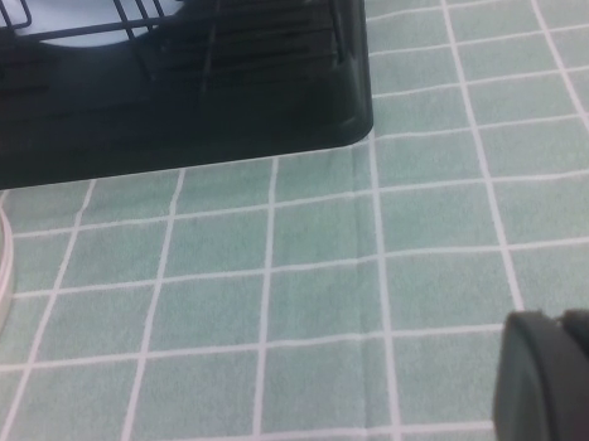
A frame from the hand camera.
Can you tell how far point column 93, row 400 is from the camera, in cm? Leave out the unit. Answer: 27.6
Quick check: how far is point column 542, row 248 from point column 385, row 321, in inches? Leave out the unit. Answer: 2.6
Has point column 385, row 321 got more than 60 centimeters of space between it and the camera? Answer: no
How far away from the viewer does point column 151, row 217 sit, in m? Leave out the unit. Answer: 0.350
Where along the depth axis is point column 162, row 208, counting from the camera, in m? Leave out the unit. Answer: 0.354
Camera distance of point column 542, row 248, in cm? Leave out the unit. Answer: 29.3
